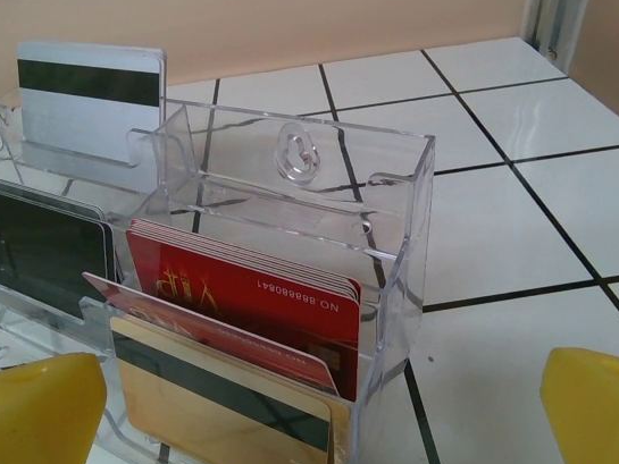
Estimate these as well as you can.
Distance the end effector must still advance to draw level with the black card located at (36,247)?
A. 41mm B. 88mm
B
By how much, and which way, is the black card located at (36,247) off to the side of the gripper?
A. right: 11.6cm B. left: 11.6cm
B
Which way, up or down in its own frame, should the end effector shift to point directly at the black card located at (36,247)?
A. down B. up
A
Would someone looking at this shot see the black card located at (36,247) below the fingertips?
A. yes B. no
B
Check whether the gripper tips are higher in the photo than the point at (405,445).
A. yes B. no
A
